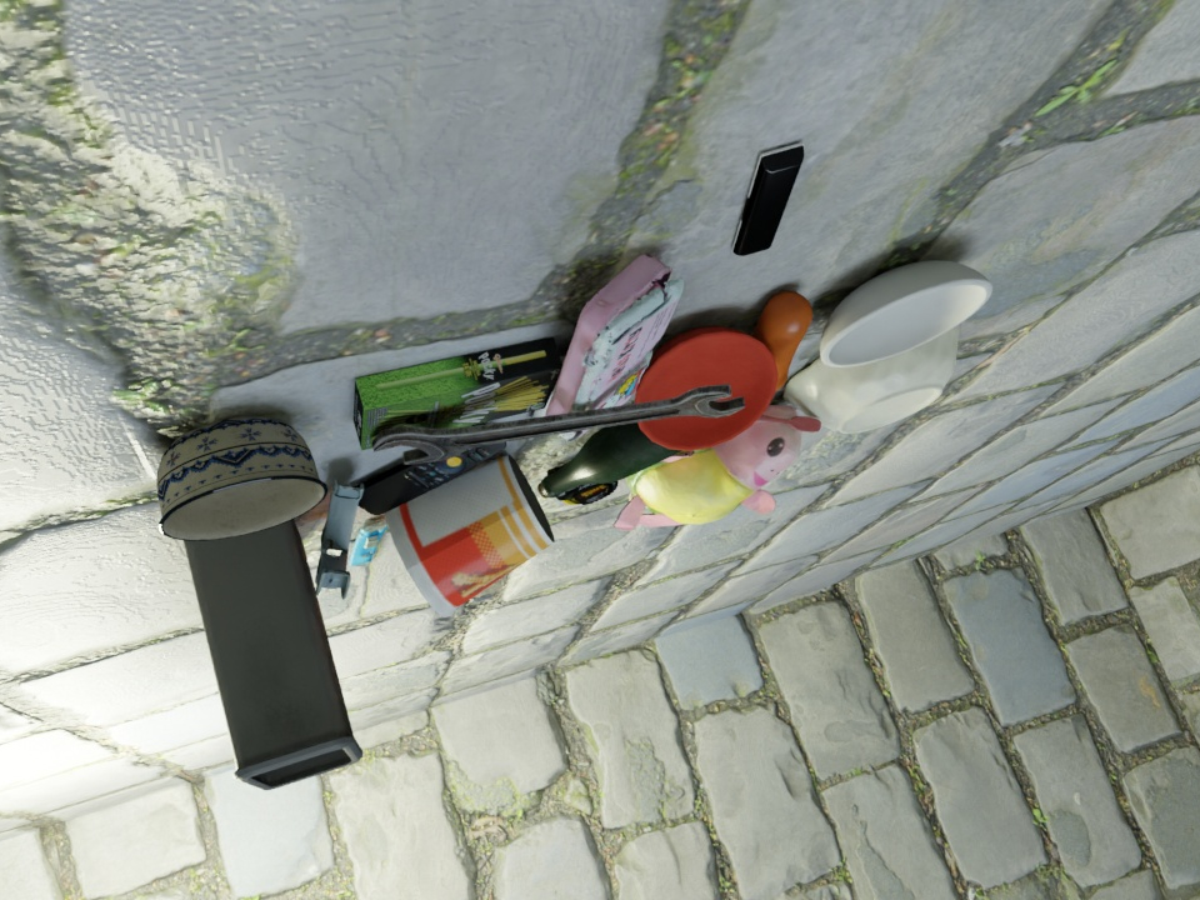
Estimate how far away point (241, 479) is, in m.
0.782
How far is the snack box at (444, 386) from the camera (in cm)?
85.6
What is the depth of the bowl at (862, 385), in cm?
117.0
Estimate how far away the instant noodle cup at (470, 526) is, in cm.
107.4
